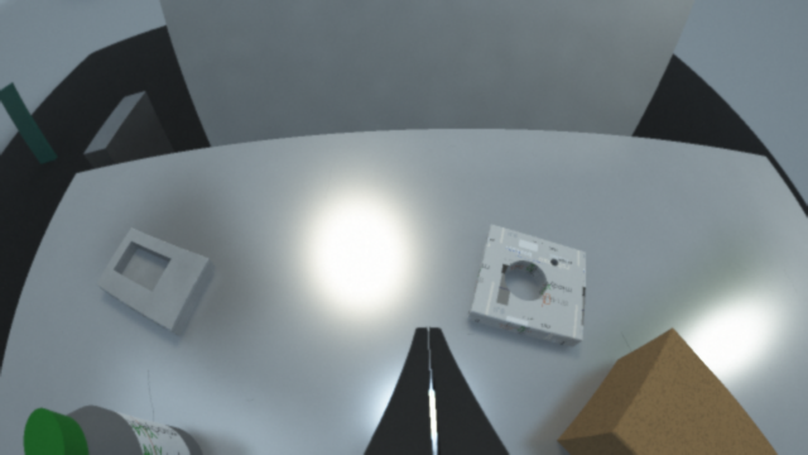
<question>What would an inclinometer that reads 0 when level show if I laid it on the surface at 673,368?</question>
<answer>0°</answer>
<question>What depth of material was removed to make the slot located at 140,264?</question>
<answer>1.0 cm</answer>
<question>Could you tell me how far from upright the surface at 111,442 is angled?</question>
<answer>28°</answer>
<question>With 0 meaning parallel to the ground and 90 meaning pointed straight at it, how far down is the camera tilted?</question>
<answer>54°</answer>
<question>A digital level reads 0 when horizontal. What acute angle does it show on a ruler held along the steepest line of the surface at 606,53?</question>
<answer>90°</answer>
